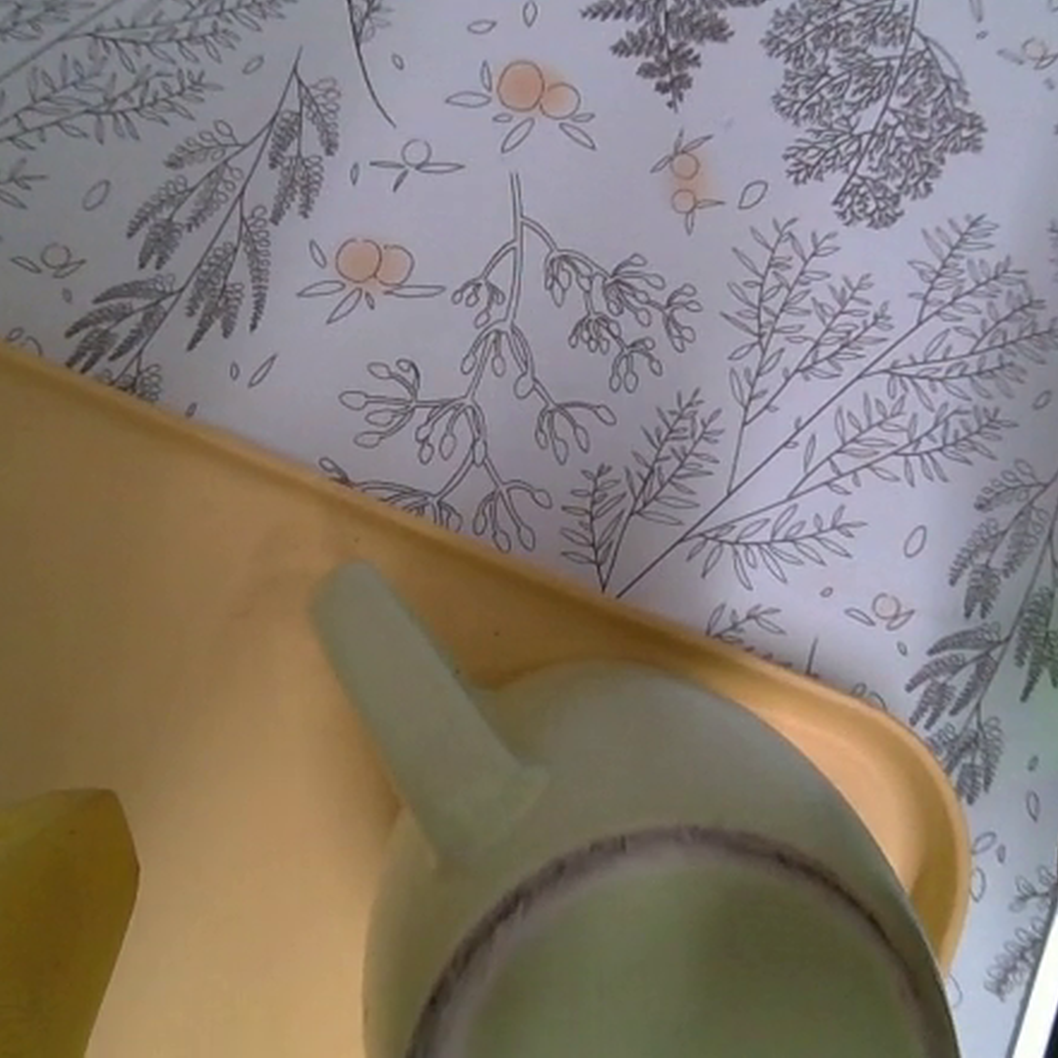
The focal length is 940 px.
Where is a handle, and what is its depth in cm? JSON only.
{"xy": [464, 783], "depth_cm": 10.8}
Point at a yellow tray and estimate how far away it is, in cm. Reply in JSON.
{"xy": [58, 576], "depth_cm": 19.3}
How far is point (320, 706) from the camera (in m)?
0.194
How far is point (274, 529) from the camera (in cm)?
19.8
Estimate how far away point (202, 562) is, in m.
0.196
